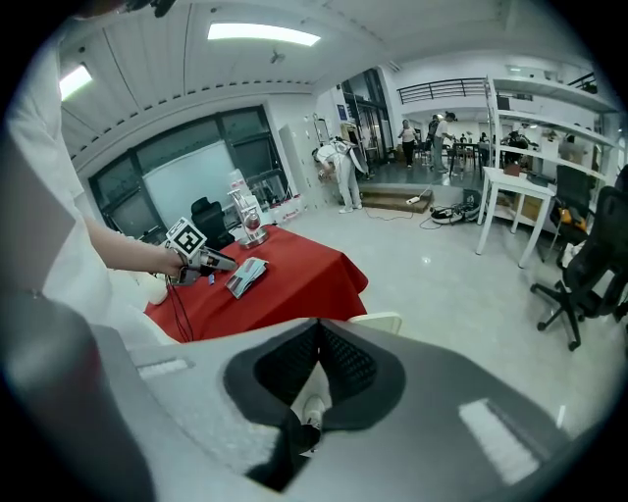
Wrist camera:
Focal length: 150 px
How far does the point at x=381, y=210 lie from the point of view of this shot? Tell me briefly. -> Depth: 244 cm.
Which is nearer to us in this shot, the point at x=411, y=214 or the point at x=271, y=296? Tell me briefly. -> The point at x=271, y=296, by the look of it.
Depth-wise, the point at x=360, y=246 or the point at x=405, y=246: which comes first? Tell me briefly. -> Looks like the point at x=405, y=246.
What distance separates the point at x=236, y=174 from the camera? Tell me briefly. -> Maybe 201 cm.
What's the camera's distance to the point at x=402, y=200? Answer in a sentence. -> I'd say 231 cm.
